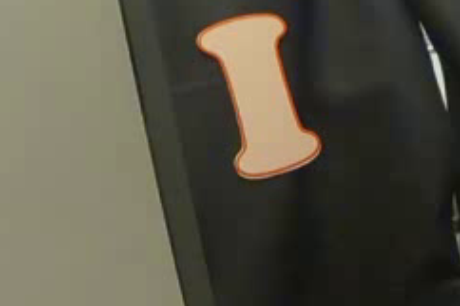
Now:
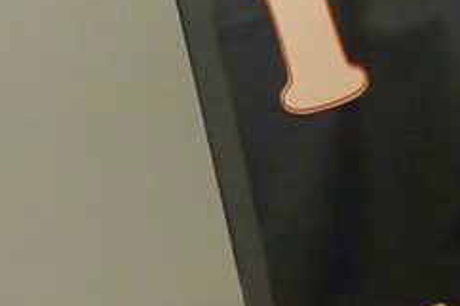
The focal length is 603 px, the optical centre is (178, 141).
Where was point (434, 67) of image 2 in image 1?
[386, 131]
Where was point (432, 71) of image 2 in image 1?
[384, 135]
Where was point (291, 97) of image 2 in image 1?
[244, 163]
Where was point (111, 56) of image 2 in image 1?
[71, 143]
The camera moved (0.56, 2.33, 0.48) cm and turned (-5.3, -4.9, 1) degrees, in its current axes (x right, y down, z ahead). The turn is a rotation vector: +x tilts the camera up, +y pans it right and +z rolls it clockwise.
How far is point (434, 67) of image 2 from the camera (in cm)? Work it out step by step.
In image 1: (386, 131)
Lens distortion: too large to triangulate
Depth ≈ 100.2 cm
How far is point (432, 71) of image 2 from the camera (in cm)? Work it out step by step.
In image 1: (384, 135)
Lens distortion: too large to triangulate
Depth ≈ 100.3 cm
